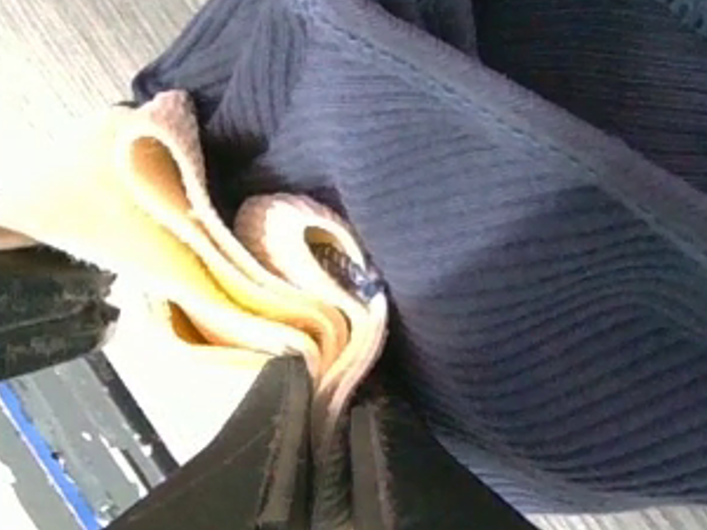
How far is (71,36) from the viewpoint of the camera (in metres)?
0.186

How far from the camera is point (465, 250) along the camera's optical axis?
10.9 cm

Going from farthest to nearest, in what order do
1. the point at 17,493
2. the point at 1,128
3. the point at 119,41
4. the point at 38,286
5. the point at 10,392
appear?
1. the point at 17,493
2. the point at 10,392
3. the point at 1,128
4. the point at 119,41
5. the point at 38,286

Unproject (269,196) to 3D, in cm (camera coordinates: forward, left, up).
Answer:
(13.6, 1.1, 0.9)

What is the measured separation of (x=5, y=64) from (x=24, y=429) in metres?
0.126

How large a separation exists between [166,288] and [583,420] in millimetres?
59

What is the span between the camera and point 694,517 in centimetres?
13.2

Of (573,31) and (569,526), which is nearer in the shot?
(573,31)

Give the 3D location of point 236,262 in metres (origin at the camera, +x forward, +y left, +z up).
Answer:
(0.135, 0.015, 0.000)

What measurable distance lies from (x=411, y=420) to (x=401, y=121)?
3.4cm

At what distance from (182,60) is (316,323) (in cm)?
4.4

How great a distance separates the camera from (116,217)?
13.7cm

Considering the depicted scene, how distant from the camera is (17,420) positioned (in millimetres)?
296

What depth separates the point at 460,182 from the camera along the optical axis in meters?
0.106

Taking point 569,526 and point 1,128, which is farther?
point 1,128

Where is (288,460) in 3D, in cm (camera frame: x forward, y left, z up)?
(10.3, 0.7, -2.0)

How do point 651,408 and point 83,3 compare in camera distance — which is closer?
point 651,408

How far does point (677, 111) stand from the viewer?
0.311 ft

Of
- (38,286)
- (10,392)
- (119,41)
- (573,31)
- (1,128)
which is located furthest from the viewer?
(10,392)

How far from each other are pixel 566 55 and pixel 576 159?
0.049ft

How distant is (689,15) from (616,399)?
0.039 m

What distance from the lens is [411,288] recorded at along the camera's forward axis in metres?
0.116

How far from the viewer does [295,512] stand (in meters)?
0.102
